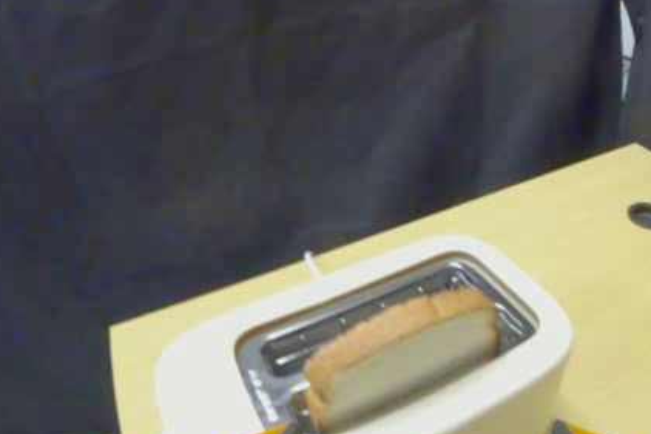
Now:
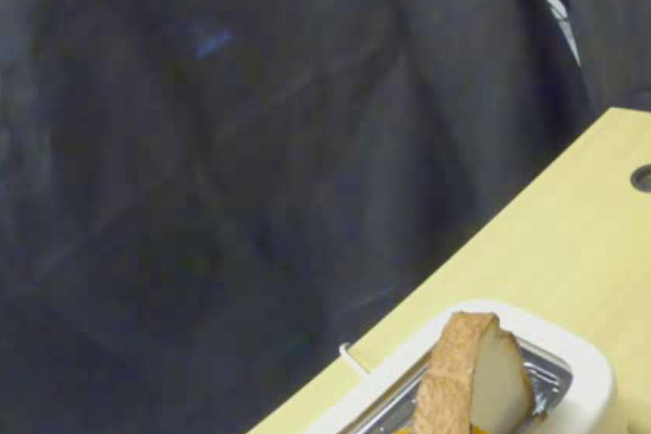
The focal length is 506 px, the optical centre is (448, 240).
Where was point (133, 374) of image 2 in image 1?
[88, 231]
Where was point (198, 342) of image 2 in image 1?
[162, 220]
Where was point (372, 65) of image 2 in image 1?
[443, 25]
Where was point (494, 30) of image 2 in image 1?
[567, 35]
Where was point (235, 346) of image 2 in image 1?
[194, 236]
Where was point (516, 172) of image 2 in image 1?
[525, 164]
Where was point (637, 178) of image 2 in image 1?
[634, 210]
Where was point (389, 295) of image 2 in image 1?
[356, 238]
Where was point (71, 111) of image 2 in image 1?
out of view
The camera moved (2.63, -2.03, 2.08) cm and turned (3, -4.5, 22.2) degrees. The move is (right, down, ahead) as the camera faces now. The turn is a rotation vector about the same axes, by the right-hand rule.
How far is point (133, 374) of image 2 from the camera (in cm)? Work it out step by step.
Match in image 1: (88, 231)
Lens distortion: too large to triangulate
Estimated depth ≈ 63.5 cm
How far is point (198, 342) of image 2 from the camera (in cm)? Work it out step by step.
Match in image 1: (162, 220)
Lens distortion: too large to triangulate
Estimated depth ≈ 68.1 cm
